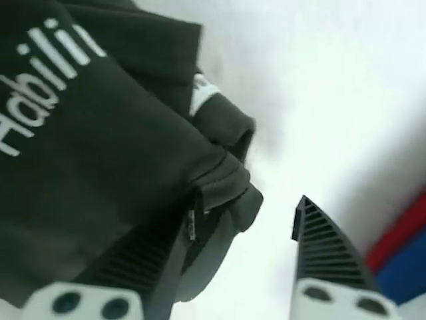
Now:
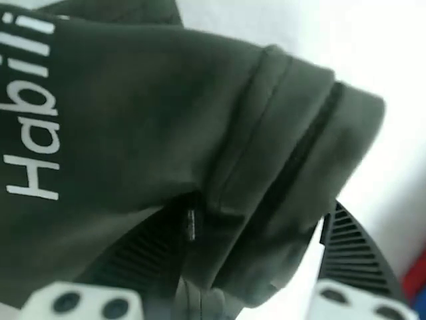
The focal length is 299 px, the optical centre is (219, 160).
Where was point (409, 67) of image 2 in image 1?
[412, 30]
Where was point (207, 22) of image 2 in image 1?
out of view
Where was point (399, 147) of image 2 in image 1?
[391, 111]
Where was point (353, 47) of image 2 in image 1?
out of view
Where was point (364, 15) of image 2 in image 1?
out of view
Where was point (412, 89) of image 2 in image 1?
[411, 53]
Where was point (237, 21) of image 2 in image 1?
out of view
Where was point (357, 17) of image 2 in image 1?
out of view
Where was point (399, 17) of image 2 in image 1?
out of view
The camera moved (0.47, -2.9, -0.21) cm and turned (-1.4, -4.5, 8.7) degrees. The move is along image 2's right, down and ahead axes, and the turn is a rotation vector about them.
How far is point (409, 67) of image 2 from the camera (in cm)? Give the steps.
In image 1: (412, 30)
Lens distortion: small
Corrected for the turn = (412, 30) rotated by (1.4, 4.5, -8.7) degrees = (425, -18)
Disparity in y = -18 - 67 = -85 px
Pixels from centre = -18 - 160 = -178 px
Depth = (focal length · move down - pixels from centre · move ahead) / disparity = (299 · (-2.9) - (-178) · (-0.21)) / (-85) = (-867.1 - 37.38) / (-85) = -904.48 / (-85) = 10.6 cm
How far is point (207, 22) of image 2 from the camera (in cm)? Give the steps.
In image 1: out of view, so can't triangulate
Depth ≈ 10.3 cm
